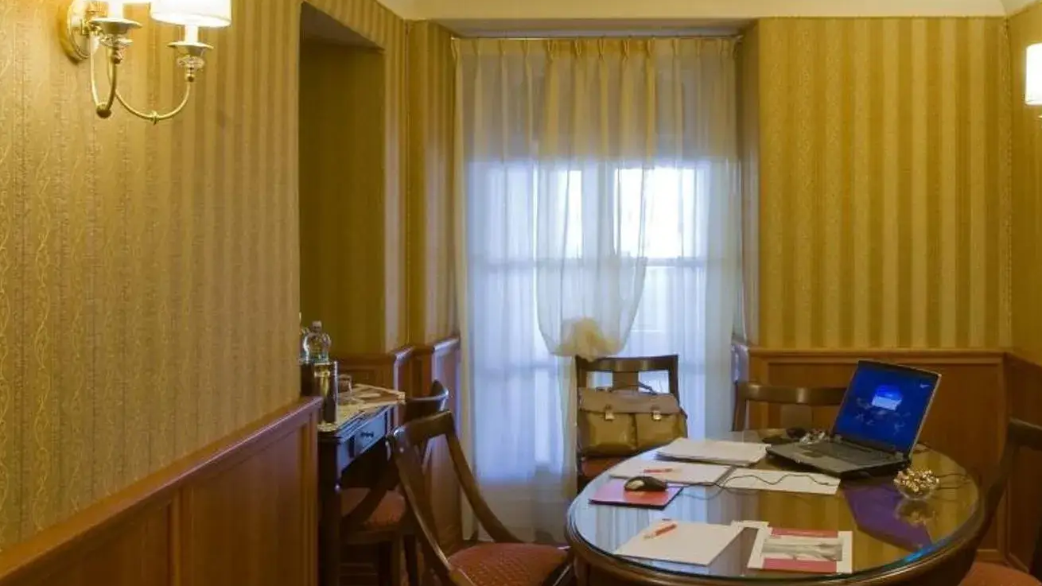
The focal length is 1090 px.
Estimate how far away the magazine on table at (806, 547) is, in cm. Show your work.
Edge pixels: (751, 548), (852, 554)
Physical size ≈ 22.3 cm
Size in the image = √((852 − 751)² + (554 − 548)²) = 101 px
Distance from the camera = focal length × physical size ÷ size in the image = 1090 × 22.3 ÷ 101 = 240.7 cm
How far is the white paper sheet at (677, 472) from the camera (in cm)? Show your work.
Edge pixels: (617, 467), (720, 479)
Physical size ≈ 30.4 cm
Size in the image = √((720 − 617)² + (479 − 467)²) = 104 px
Distance from the camera = focal length × physical size ÷ size in the image = 1090 × 30.4 ÷ 104 = 318.6 cm
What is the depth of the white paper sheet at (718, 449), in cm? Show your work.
Edge pixels: (656, 450), (766, 454)
Physical size ≈ 35.2 cm
Size in the image = √((766 − 656)² + (454 − 450)²) = 110 px
Distance from the camera = focal length × physical size ÷ size in the image = 1090 × 35.2 ÷ 110 = 348.8 cm
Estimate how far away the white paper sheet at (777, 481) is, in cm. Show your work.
Edge pixels: (722, 477), (839, 484)
Physical size ≈ 33.1 cm
Size in the image = √((839 − 722)² + (484 − 477)²) = 117 px
Distance from the camera = focal length × physical size ÷ size in the image = 1090 × 33.1 ÷ 117 = 308.4 cm
